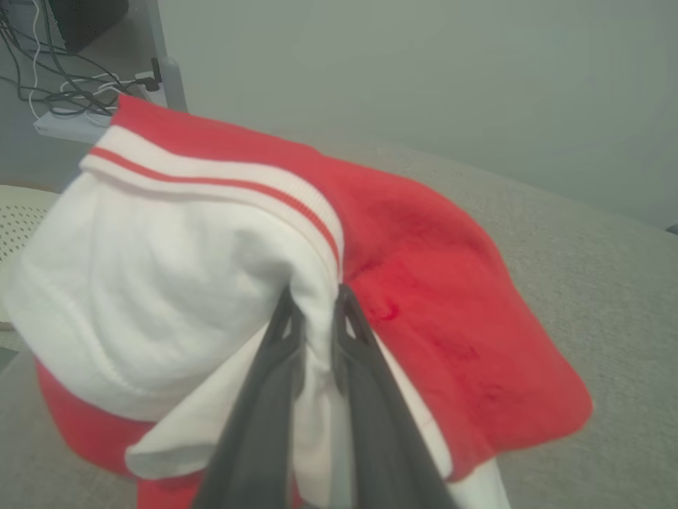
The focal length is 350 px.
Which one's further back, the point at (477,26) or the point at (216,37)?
point at (216,37)
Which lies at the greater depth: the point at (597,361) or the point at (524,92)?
point at (524,92)
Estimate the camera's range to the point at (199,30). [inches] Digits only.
23.9
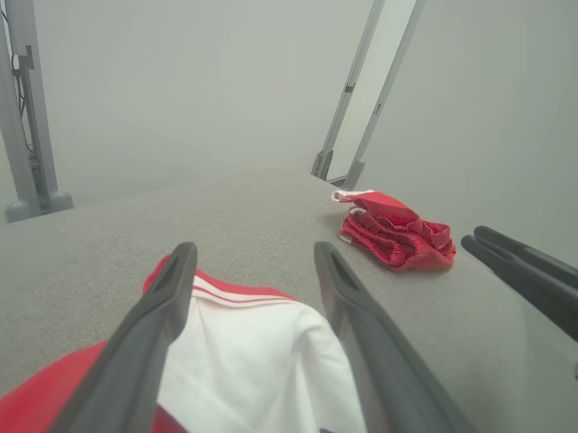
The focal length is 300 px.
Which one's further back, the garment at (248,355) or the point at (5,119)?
point at (5,119)
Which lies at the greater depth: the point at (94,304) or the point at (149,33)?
point at (149,33)
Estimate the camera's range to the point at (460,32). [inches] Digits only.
37.1
